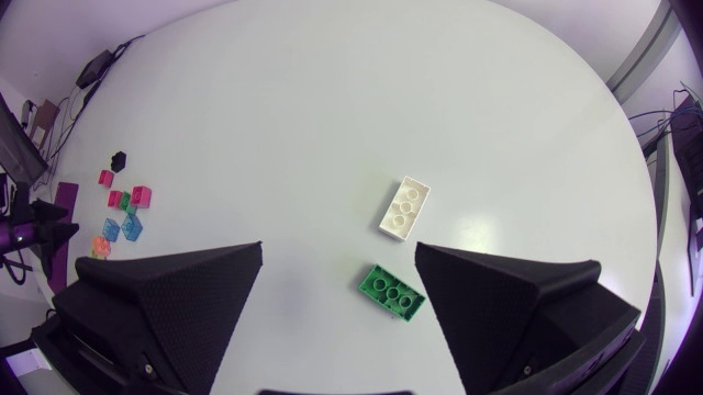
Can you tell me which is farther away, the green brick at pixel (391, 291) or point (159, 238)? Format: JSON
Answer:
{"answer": "point (159, 238)"}
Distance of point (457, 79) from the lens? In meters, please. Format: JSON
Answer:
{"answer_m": 0.330}
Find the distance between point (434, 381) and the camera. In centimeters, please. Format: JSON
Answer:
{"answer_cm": 20.4}
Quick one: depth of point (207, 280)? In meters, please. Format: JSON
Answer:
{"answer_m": 0.068}
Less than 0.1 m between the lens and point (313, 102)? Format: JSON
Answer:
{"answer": false}
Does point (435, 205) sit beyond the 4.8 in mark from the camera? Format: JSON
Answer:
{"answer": true}
